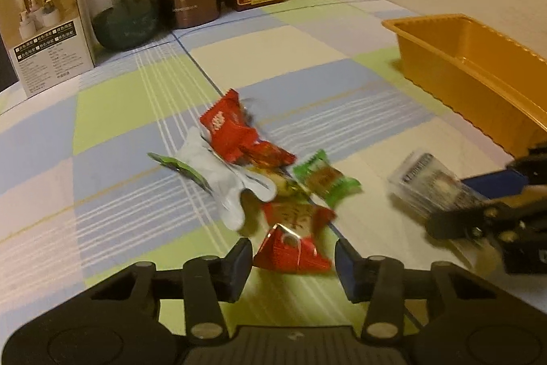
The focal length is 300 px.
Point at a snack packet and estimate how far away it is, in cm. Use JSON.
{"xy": [323, 179], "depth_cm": 21.6}
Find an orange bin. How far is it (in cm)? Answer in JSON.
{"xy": [536, 102], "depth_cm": 31.7}
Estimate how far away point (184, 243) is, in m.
0.192
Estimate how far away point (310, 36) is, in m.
0.421
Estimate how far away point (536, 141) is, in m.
0.203
